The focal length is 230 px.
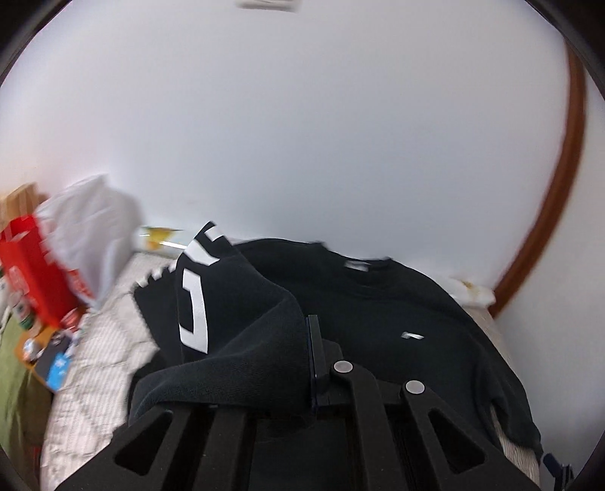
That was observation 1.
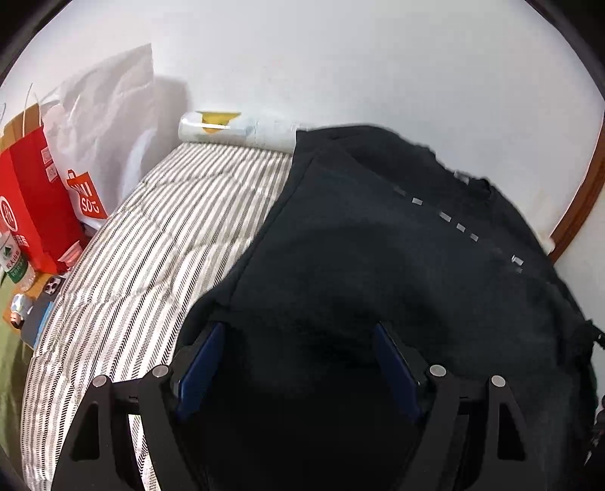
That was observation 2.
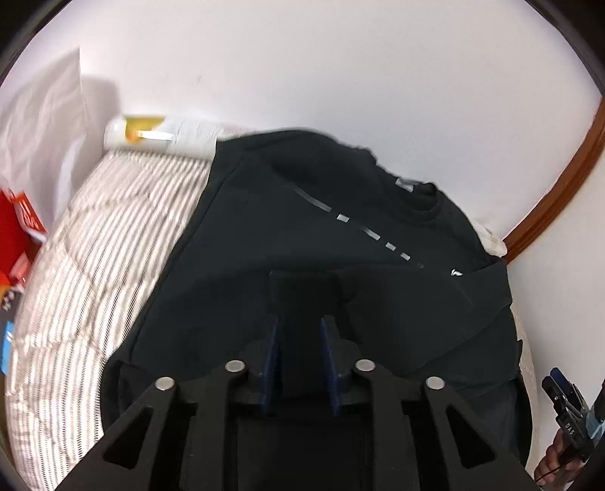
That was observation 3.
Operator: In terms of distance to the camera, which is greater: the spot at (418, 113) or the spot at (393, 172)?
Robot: the spot at (393, 172)
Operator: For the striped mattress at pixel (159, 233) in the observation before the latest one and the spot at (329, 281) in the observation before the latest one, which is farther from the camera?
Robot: the striped mattress at pixel (159, 233) in the observation before the latest one
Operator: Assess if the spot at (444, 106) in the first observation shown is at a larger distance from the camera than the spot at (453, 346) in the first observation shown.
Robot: no
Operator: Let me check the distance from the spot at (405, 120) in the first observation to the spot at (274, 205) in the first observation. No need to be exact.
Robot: around 28 centimeters
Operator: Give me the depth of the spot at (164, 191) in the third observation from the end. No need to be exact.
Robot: around 39 centimeters
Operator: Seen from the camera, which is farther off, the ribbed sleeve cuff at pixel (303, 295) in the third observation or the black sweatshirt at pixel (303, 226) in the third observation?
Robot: the black sweatshirt
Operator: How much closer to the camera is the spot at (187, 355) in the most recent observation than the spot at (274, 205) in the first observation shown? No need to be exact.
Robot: 29 centimeters
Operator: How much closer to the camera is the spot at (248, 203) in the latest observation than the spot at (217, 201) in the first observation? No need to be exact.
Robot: 19 centimeters
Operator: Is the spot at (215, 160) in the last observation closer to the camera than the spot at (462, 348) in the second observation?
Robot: no
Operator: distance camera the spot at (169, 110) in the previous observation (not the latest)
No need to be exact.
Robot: around 26 centimeters
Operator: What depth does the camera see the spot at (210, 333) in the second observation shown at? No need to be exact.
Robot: around 10 centimeters
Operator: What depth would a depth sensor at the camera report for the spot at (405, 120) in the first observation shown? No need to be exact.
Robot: around 31 centimeters
